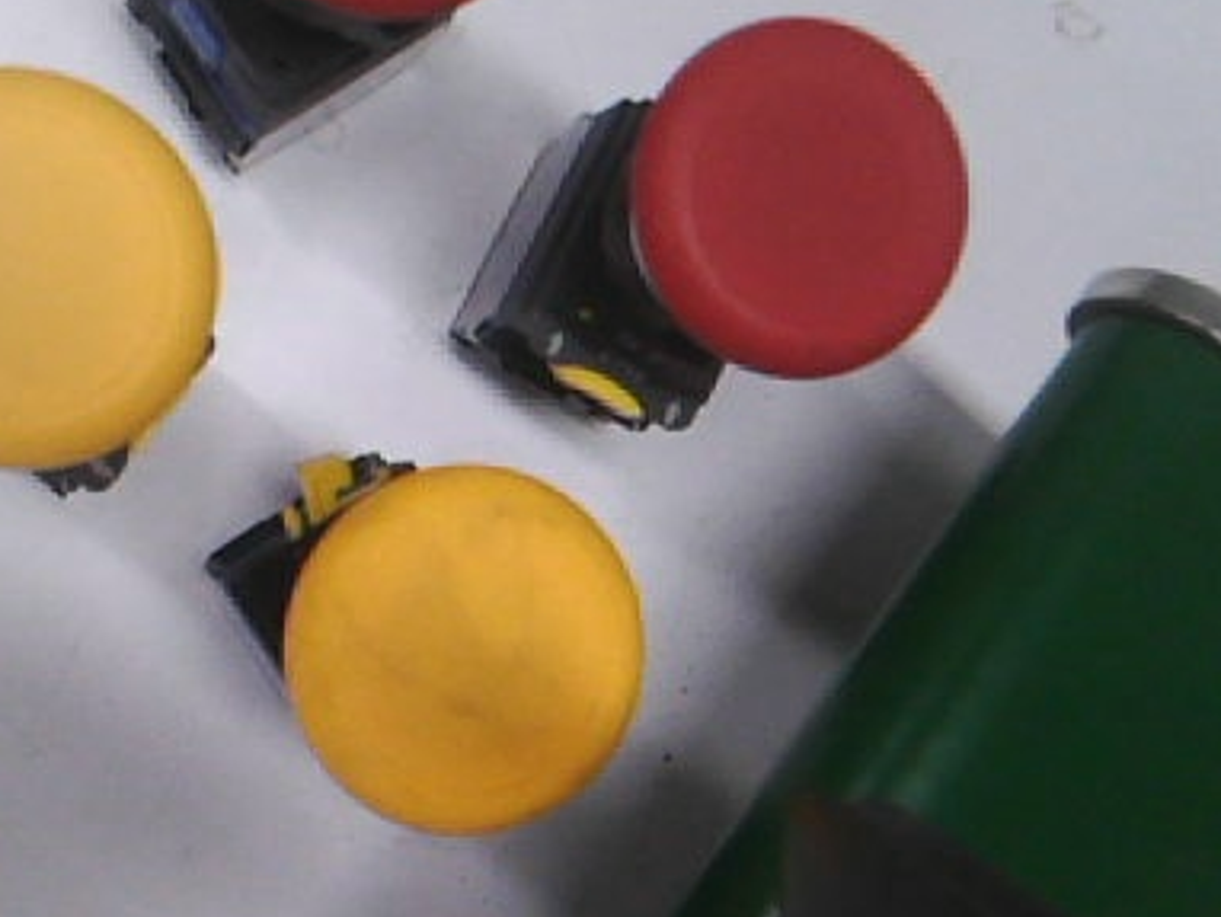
Q: How wide must the gripper open to fit around the red button at 797,180? Reply in plain English.
A: The true width of the red button at 797,180 is 3.8 centimeters.
Q: distance from camera to the red button at 797,180? Reply in plain English.
A: The red button at 797,180 appears at a camera distance of 16.9 centimeters.
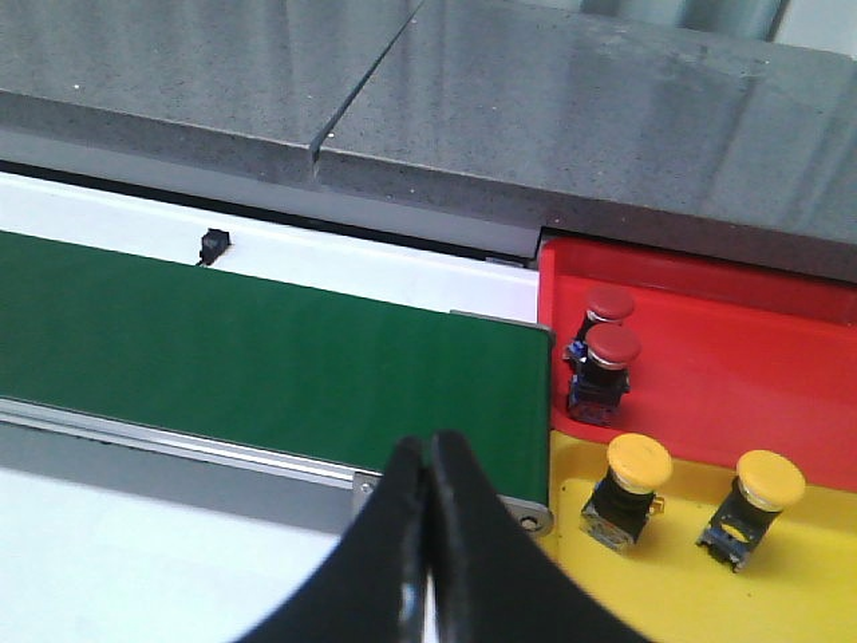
Q: distance from camera to the red button at 613,344? Reply in plain English.
A: The red button at 613,344 appears at a camera distance of 46.2 centimeters.
